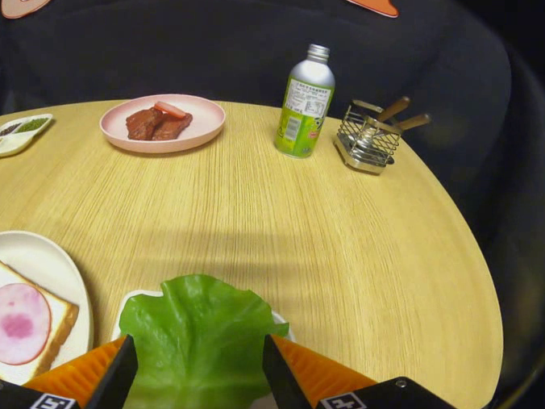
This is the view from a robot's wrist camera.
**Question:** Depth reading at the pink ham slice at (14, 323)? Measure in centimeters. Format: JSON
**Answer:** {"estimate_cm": 10.5}

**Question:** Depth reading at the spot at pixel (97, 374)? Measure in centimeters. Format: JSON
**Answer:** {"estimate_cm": 7.0}

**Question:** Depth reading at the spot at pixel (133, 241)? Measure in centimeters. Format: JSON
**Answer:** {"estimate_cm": 22.8}

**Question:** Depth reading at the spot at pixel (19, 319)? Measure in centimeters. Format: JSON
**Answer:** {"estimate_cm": 10.9}

